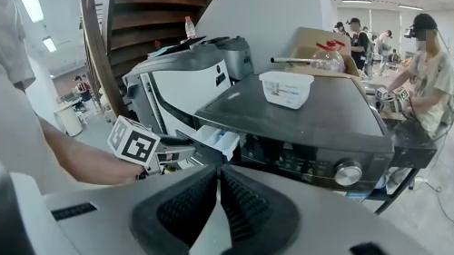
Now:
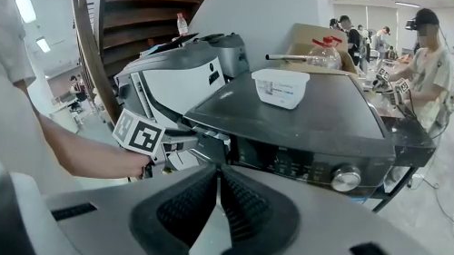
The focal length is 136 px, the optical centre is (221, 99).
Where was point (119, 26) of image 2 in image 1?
[127, 28]
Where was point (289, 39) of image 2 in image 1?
[293, 42]
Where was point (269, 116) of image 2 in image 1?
[275, 115]
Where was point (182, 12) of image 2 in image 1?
[190, 15]
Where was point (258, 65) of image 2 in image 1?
[263, 68]
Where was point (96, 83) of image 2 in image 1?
[103, 83]
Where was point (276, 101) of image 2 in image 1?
[282, 101]
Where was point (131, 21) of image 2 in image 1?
[138, 23]
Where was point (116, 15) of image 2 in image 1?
[124, 17]
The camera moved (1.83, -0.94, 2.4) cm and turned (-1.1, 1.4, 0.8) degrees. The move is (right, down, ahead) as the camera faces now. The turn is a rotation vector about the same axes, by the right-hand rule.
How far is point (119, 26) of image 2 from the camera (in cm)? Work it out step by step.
In image 1: (127, 28)
Lens distortion: too large to triangulate
Estimated depth: about 111.5 cm
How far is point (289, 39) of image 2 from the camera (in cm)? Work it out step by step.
In image 1: (293, 42)
Lens distortion: too large to triangulate
Estimated depth: about 137.3 cm
